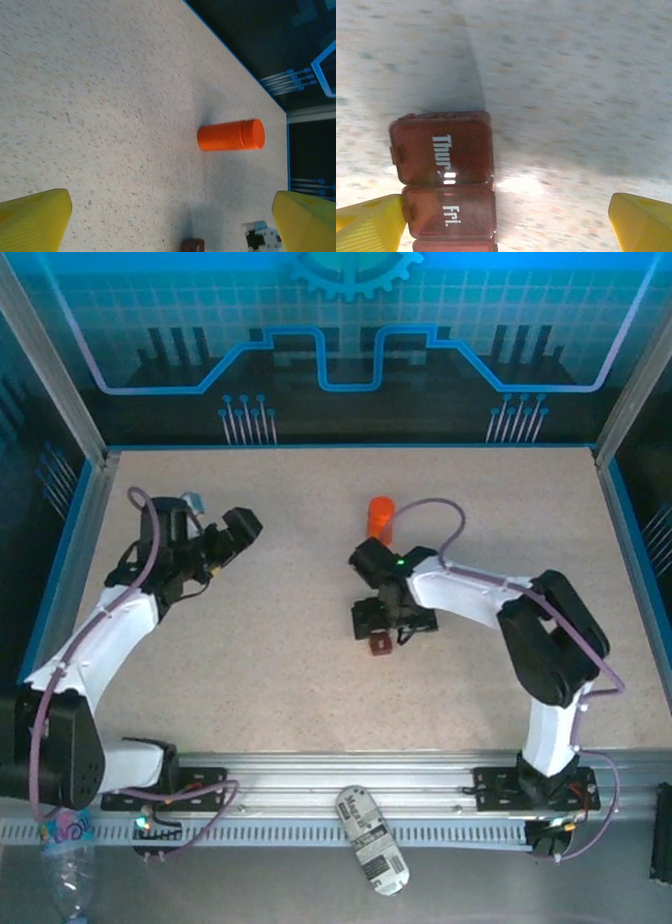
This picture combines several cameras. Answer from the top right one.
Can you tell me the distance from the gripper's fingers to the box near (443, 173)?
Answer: approximately 32 millimetres
